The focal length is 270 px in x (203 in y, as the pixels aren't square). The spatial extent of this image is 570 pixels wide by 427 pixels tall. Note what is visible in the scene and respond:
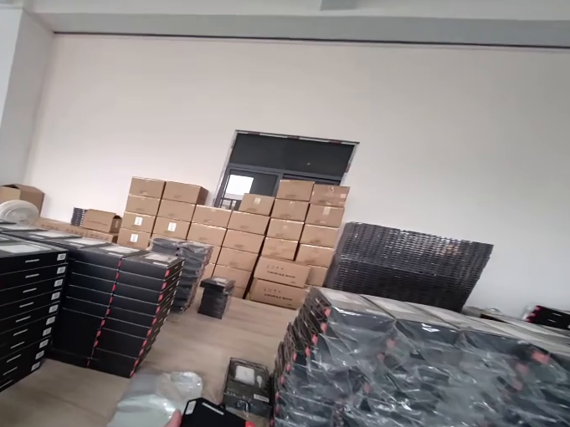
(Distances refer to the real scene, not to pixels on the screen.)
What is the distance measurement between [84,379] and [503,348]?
731 millimetres

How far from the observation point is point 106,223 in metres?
2.758

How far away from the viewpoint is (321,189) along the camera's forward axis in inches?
98.90

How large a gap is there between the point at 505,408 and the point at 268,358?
46.0 cm

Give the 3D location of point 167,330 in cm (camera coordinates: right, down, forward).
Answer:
(-34.5, 47.3, 70.3)

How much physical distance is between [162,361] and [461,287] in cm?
276.8

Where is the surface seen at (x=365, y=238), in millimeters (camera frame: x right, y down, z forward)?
(688, 326, 2761)

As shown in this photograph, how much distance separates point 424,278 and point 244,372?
7.800 ft

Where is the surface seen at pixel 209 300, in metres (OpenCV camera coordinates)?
(-0.270, 0.430, 0.918)

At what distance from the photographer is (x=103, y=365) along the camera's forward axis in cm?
43.3

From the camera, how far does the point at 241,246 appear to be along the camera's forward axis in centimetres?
241.6

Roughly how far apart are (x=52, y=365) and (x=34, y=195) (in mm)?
3441

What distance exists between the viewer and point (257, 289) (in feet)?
6.858

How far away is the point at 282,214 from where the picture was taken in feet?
8.188

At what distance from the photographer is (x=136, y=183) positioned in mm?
2382

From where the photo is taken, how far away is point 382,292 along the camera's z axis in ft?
7.970

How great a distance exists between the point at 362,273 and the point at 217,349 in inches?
80.24

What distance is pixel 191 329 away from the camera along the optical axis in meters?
0.752
